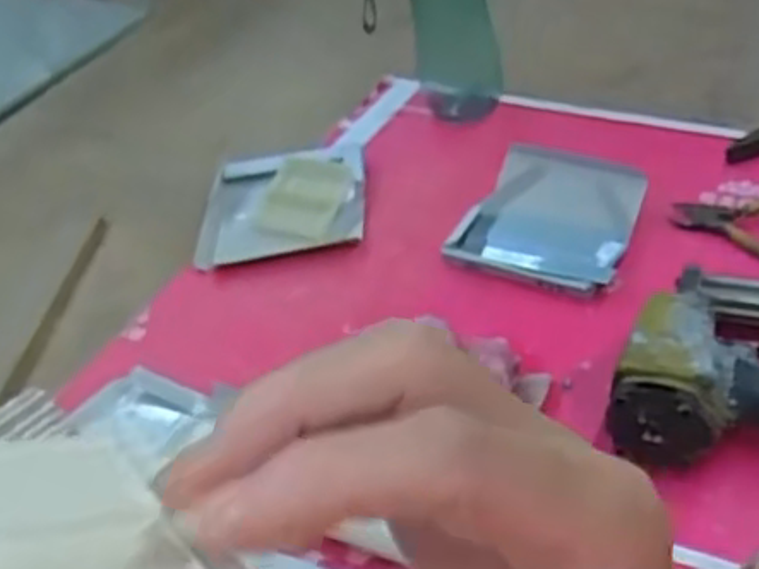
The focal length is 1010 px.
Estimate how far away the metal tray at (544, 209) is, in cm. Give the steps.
Edges: (468, 210), (627, 251)
Real size ≈ 12.6 cm
Size in the image = √((627 − 468)² + (251 − 210)²) = 164 px
Depth = focal length × real size ÷ size in the image = 1010 × 12.6 ÷ 164 = 77.6 cm
